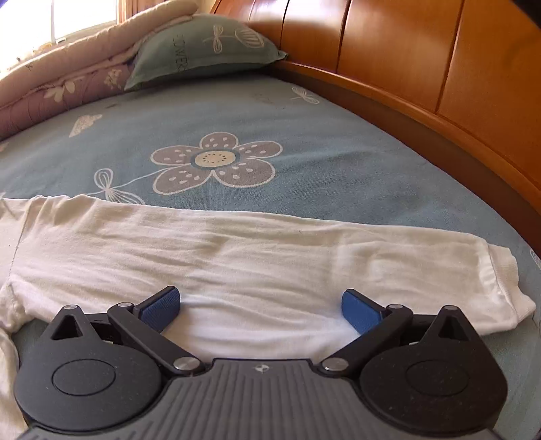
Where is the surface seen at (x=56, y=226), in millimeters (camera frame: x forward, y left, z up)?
(181, 194, 5)

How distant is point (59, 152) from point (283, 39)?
0.641 metres

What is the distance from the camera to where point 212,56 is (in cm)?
53.0

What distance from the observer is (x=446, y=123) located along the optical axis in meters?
0.270

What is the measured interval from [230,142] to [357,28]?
38.1 centimetres

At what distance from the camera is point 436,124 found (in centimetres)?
28.5

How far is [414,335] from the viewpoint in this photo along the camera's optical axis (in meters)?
0.076

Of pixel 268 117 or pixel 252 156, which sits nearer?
pixel 252 156

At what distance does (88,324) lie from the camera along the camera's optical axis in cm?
6.7

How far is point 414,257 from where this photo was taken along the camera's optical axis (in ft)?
0.540

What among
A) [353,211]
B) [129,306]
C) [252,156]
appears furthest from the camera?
[252,156]

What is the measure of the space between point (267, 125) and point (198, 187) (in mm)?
180

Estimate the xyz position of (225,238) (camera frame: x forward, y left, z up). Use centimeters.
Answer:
(17.8, 2.5, -0.4)

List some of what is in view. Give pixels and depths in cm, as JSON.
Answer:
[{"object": "wooden headboard", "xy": [423, 61], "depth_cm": 27.2}, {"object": "blue flowered bedsheet", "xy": [304, 129], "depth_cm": 34.7}]

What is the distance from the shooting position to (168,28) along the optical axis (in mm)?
518

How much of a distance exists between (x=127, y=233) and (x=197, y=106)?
0.337 m

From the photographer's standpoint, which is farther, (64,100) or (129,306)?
(64,100)

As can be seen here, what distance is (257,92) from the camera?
0.501 metres
